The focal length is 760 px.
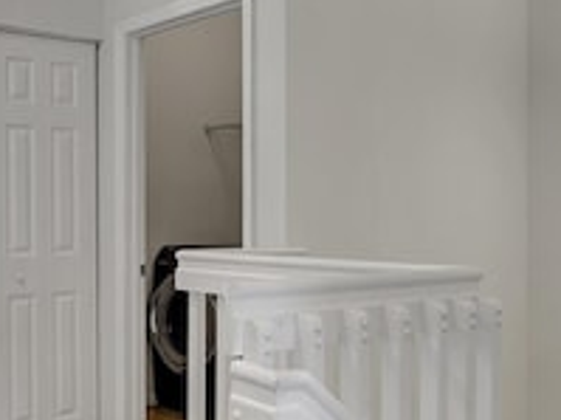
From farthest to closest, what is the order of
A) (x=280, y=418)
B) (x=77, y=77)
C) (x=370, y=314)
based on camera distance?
1. (x=77, y=77)
2. (x=370, y=314)
3. (x=280, y=418)

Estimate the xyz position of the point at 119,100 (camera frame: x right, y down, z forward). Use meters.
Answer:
(-0.83, -0.56, 3.78)

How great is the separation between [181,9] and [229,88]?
196 cm

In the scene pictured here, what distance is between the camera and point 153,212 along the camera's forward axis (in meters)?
4.99

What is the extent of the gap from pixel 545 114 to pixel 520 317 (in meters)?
1.08

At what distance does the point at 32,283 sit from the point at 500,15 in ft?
9.12

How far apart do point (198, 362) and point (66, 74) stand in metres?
1.85

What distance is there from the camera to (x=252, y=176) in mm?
3253

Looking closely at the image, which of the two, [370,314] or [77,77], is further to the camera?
[77,77]

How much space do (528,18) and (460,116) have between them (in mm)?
823

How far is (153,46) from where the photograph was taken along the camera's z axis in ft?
16.1

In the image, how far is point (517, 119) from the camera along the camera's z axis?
14.6 feet

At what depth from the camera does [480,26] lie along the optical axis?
4185mm

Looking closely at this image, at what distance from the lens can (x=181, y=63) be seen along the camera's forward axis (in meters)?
5.14

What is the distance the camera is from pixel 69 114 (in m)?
3.75

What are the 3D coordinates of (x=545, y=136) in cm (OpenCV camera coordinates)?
(132, -39, 447)

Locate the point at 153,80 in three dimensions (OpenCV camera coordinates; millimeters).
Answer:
(-866, -865, 4989)

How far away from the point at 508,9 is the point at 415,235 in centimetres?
142

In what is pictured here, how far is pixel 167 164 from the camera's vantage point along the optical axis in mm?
5071

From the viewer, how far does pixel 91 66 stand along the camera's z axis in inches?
152

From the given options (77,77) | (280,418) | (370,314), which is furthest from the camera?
(77,77)

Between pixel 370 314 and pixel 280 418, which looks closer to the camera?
pixel 280 418

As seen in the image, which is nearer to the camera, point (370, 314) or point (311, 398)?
point (311, 398)
